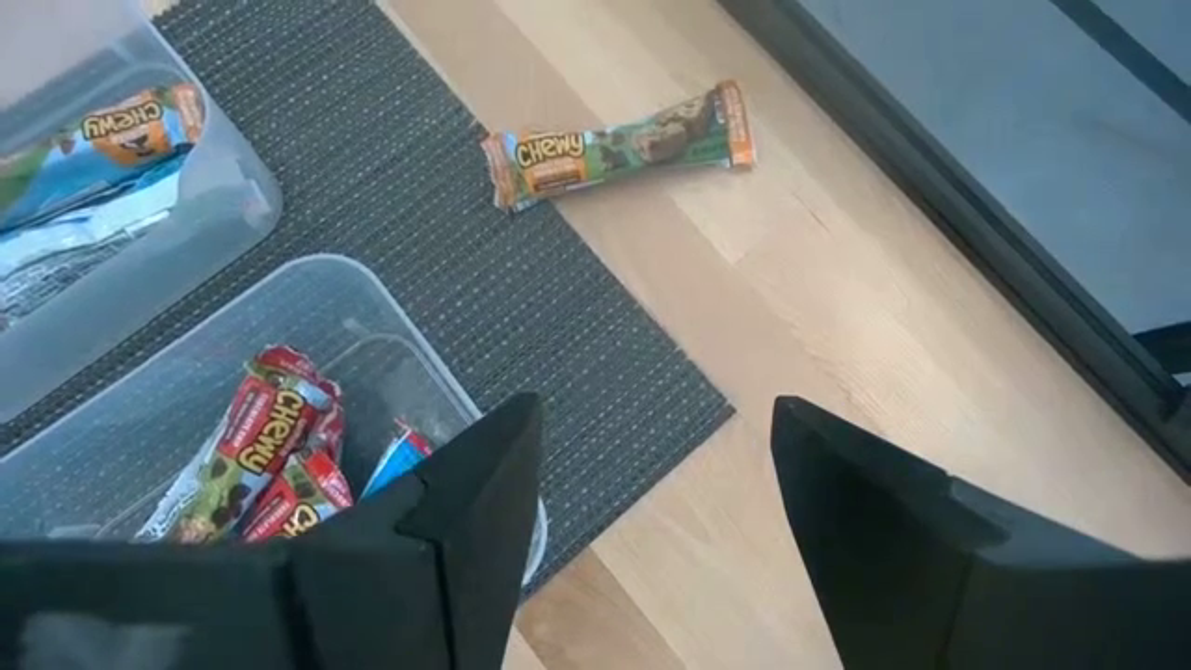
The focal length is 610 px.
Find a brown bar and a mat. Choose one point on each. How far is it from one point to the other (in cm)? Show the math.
Brown bar: pixel (620, 146), depth ≈ 29.7 cm
Mat: pixel (559, 317), depth ≈ 30.0 cm
Offset in the image plane ≈ 8.9 cm
Depth offset = 30.0 - 29.7 = 0.3 cm
Distance = √(offset in the image plane² + depth offset²) = √(8.9² + 0.3²) = 8.9 cm
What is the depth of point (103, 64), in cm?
31.7
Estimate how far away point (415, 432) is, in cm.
26.2
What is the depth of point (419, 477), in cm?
7.5
